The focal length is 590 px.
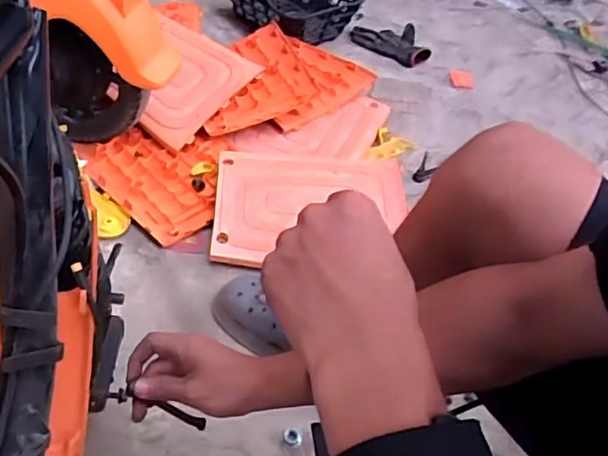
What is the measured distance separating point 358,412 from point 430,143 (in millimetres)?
1079

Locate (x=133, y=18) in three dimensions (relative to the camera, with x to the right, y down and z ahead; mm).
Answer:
(-260, -319, 865)

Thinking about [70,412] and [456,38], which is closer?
[70,412]

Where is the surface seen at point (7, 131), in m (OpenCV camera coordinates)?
(-0.150, -0.049, 0.281)

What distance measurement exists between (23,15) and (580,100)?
1.479 meters

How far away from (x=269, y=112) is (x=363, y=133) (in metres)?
0.204

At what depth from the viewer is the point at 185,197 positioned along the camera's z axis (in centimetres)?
102.2

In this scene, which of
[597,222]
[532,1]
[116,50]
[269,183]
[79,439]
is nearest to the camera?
[79,439]

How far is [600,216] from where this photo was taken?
19.77 inches

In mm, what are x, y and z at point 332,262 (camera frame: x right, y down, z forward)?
(13, 17, 304)

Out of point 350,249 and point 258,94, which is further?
point 258,94

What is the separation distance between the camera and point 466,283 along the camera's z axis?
0.465 meters

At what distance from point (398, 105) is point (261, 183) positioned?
1.557 ft

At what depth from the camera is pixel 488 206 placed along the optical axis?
1.589 feet

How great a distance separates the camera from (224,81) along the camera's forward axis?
1167 millimetres

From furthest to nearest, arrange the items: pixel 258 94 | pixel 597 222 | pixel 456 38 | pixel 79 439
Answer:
1. pixel 456 38
2. pixel 258 94
3. pixel 597 222
4. pixel 79 439

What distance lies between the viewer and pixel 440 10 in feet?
5.985

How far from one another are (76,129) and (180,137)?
19.5 centimetres

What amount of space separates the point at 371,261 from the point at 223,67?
96.3cm

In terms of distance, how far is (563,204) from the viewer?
1.567ft

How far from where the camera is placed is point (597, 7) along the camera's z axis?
1.909 meters

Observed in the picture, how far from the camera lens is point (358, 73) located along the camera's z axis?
4.407 feet

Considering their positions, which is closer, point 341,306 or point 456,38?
point 341,306
